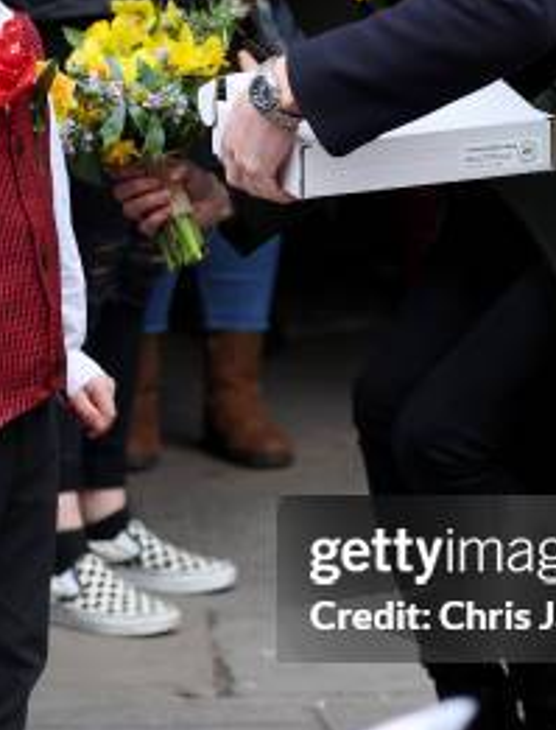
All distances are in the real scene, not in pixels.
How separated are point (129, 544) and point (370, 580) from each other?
194cm

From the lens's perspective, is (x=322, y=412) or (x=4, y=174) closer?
(x=4, y=174)

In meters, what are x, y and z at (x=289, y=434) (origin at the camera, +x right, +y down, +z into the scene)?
(0.02, 0.15, 15.93)

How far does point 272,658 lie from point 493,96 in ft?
12.2

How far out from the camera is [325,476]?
1539cm

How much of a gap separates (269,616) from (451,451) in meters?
3.13

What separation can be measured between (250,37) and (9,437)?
1223 mm

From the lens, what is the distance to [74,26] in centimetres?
1318

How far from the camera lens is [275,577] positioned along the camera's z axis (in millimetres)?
14169

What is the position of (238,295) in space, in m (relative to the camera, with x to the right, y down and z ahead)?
(-0.08, -0.14, 15.31)

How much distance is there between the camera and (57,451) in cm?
1033

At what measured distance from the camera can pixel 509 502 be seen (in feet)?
35.4

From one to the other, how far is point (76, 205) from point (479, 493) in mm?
2531

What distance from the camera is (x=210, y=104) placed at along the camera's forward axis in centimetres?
991

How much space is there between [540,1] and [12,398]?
1.78 meters

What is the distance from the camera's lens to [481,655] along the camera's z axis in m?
11.0

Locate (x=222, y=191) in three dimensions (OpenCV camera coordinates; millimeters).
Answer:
(-82, -253, 11007)

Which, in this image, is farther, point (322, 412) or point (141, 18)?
point (322, 412)

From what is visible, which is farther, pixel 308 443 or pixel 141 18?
pixel 308 443

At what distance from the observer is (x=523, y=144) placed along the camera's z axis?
935 centimetres

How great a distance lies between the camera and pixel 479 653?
11.0 m
